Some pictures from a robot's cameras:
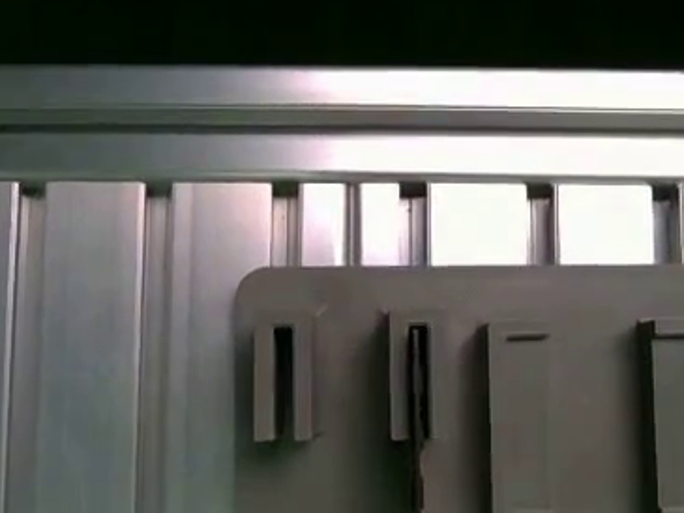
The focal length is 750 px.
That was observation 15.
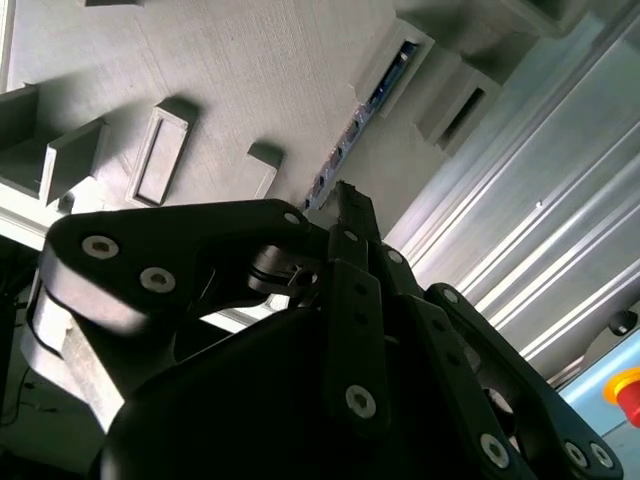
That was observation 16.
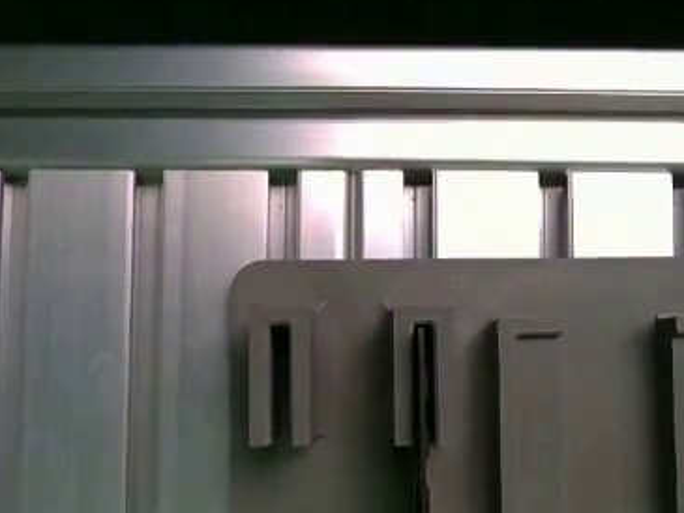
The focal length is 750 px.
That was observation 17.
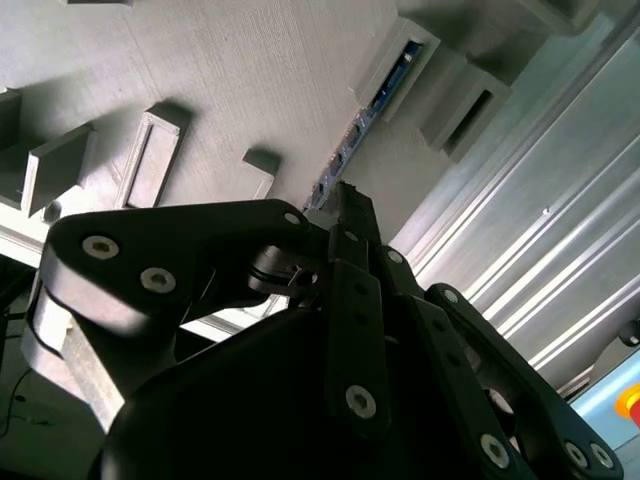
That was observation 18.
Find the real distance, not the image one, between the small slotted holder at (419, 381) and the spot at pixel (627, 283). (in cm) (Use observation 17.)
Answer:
About 7.1 centimeters.
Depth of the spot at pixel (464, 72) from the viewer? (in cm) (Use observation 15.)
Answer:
About 23.5 centimeters.
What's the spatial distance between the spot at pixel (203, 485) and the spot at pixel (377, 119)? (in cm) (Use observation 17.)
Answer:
Estimated: 11.6 centimeters.
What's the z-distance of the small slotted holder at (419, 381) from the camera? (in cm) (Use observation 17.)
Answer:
Around 18.1 centimeters.
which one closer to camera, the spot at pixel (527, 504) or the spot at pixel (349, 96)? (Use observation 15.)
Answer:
the spot at pixel (527, 504)
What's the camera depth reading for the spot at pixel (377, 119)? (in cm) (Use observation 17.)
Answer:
It's roughly 22.0 centimeters from the lens.
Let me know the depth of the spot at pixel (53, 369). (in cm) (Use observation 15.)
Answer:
Looks like 22.2 centimeters.
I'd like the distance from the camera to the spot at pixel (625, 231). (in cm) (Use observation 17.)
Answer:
Roughly 21.5 centimeters.
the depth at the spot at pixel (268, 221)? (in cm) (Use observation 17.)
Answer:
It's 21.7 centimeters away.
